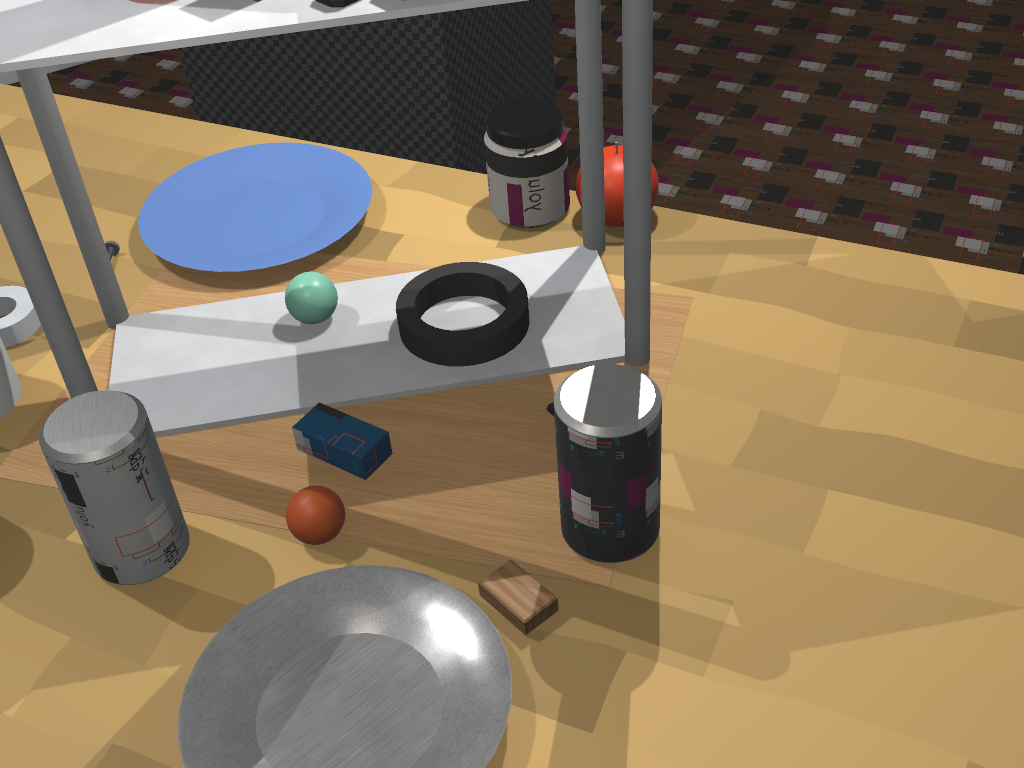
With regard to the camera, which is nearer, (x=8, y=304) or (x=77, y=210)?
(x=77, y=210)

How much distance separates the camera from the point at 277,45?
227.2 cm

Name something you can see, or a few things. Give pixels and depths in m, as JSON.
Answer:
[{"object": "can", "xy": [115, 486], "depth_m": 0.762}]

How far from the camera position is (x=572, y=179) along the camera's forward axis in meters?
2.884

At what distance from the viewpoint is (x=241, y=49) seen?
2315mm

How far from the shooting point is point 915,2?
136.19 inches

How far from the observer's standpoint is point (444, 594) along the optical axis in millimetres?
777

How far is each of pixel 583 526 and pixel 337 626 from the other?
168 mm

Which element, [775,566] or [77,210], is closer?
[775,566]

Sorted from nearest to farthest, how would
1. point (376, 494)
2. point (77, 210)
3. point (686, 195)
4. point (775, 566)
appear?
point (775, 566) < point (376, 494) < point (77, 210) < point (686, 195)

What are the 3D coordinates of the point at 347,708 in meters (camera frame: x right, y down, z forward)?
(-0.098, 0.193, 0.735)

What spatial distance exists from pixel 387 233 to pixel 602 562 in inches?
17.25

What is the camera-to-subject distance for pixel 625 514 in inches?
30.53

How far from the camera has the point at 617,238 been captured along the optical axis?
42.88 inches

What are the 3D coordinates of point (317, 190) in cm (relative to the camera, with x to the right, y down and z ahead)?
(-18.5, -18.4, 117.3)

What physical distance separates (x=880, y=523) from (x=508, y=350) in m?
0.313

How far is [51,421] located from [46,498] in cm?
14.5

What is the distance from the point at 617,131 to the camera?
303.5 cm
